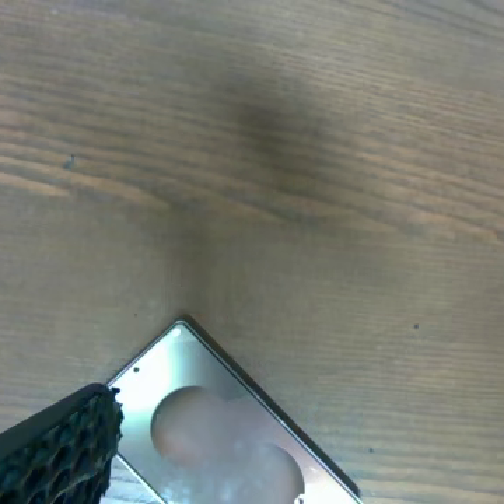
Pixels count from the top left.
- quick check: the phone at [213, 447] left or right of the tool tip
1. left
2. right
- 1
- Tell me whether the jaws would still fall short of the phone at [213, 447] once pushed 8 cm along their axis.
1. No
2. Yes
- 2
